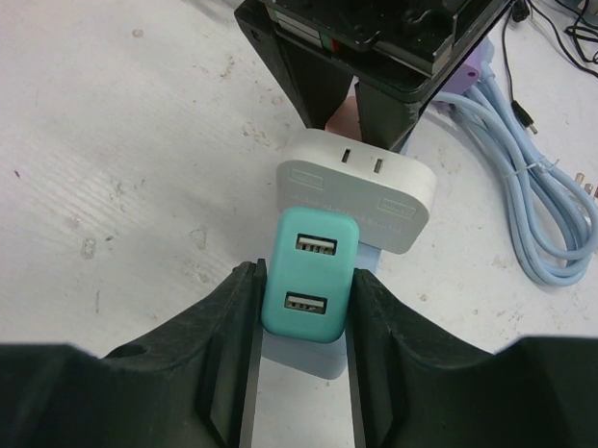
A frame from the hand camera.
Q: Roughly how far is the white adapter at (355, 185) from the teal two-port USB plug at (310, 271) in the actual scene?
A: ~49 mm
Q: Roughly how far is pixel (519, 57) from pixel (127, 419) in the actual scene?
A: ~445 mm
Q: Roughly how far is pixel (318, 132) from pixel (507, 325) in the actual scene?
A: ~227 mm
